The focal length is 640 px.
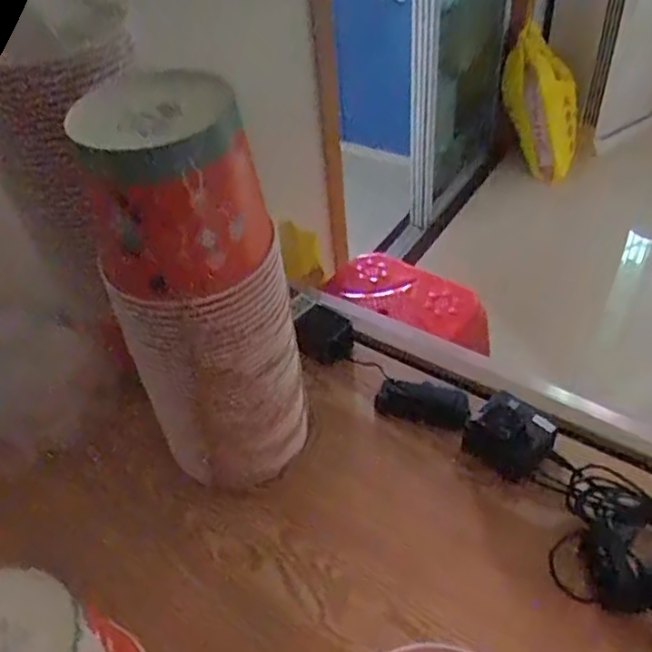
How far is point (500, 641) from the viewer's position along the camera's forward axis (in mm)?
613

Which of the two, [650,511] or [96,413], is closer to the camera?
[650,511]

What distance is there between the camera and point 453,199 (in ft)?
7.893

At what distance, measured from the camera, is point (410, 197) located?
2516mm

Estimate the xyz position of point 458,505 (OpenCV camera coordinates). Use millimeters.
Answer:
(144, 195, 700)

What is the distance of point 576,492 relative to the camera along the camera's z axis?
26.07 inches

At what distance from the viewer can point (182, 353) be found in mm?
578

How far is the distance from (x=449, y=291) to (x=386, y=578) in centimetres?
64.3

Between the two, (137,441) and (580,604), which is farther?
(137,441)

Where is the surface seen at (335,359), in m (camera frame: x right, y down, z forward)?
(0.012, 0.043, 0.826)

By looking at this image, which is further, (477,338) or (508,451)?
(477,338)

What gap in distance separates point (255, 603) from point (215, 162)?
1.382 ft

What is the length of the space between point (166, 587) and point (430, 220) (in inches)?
82.93

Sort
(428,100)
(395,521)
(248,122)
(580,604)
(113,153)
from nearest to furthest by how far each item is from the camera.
(113,153) < (580,604) < (395,521) < (248,122) < (428,100)

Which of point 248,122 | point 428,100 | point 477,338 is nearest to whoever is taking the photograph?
point 477,338

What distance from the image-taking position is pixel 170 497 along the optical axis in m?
0.706

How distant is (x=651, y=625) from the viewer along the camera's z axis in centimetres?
58.6

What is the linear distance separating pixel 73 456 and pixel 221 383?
25.7cm

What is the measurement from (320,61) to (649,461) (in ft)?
3.386

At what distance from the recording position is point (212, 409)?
0.628 meters

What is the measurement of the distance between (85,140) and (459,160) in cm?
192.0

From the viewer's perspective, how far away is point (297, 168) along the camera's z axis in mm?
1644

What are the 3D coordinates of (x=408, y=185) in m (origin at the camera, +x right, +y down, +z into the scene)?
(0.314, -0.536, 2.458)
